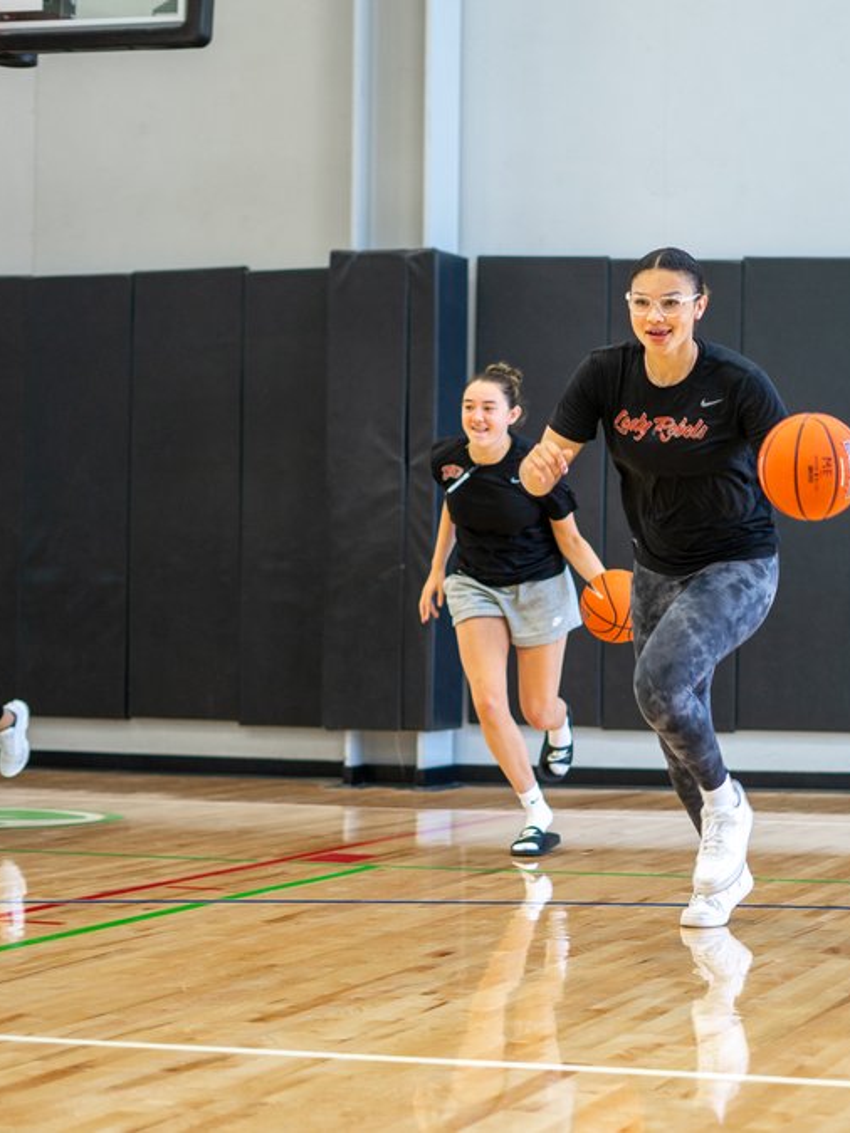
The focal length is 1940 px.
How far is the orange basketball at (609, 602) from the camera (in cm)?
601.2
